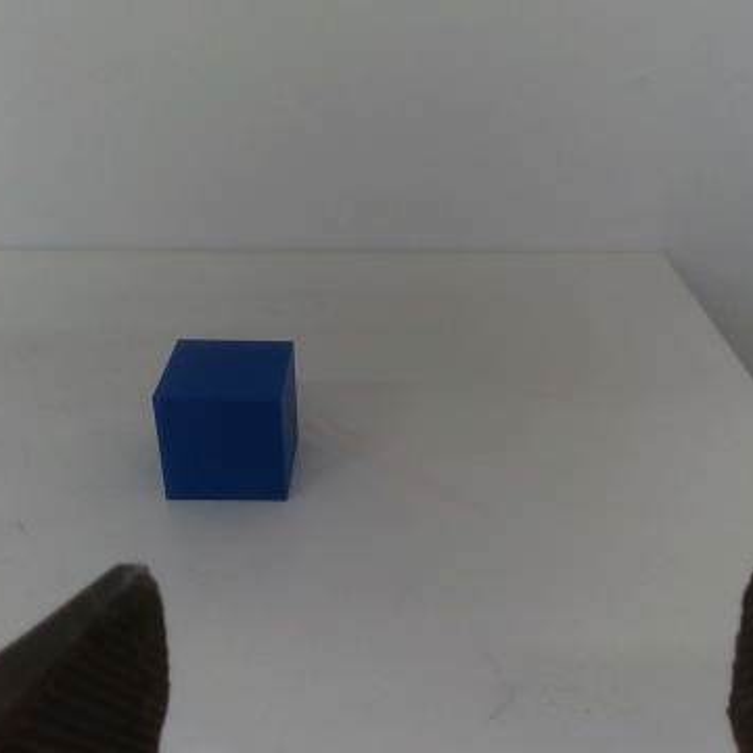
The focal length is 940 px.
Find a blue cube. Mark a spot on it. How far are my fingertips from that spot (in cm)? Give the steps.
Where the fingertips would meet: pixel (459, 626), depth ≈ 11.9 cm
Blue cube: pixel (226, 411), depth ≈ 38.3 cm
Forward = object depth - fingertip depth = 38.3 - 11.9 = 26.4 cm
Right of the fingertips ≈ -7.9 cm
Down from the fingertips ≈ -1.7 cm
Distance = √(forward² + right² + down²) = √(26.4² + (-7.9)² + (-1.7)²) = 27.6 cm
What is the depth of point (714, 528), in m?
0.399
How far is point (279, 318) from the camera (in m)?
0.565
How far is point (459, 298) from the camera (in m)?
0.601
